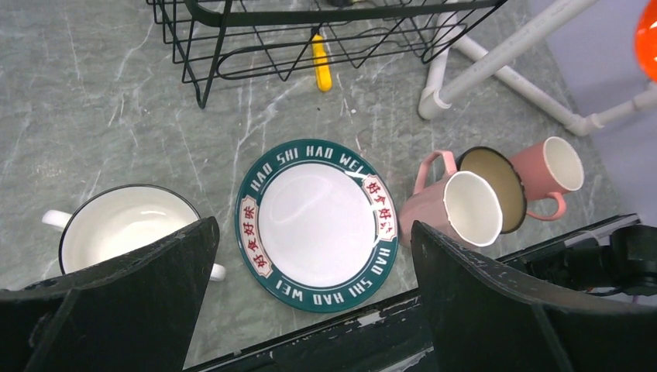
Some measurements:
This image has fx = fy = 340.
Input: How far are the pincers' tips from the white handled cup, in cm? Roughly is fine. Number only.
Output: 23
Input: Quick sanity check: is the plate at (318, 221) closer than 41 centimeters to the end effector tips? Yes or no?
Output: yes
